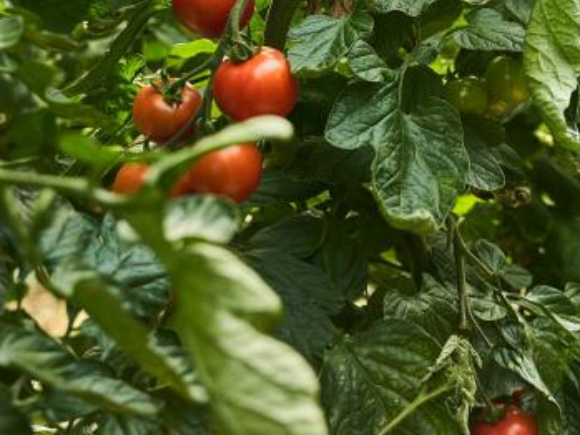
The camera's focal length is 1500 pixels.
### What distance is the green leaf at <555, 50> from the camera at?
The distance between the lens and the green leaf at <555, 50> is 1121 mm.

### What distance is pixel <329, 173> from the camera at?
The distance between the lens and pixel <329, 173> is 1209 mm.

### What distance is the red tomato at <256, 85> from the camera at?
The distance between the lens and the red tomato at <256, 85> is 1076 mm.

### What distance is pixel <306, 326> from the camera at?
The distance between the lens and pixel <306, 326> is 1130 mm.

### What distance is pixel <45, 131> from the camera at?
The distance between the lens and pixel <45, 131> is 976 mm.

